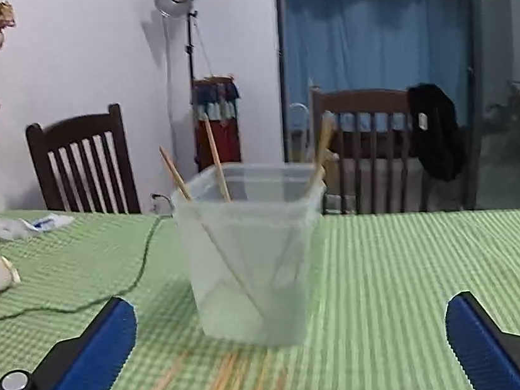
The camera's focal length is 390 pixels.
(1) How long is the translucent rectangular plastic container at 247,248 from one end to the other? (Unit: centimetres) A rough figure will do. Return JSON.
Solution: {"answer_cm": 22}
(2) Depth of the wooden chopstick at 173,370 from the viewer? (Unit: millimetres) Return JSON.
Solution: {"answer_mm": 373}
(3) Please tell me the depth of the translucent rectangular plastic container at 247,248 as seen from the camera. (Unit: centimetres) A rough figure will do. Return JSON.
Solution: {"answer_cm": 38}
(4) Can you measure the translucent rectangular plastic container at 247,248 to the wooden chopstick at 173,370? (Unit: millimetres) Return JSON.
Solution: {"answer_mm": 161}
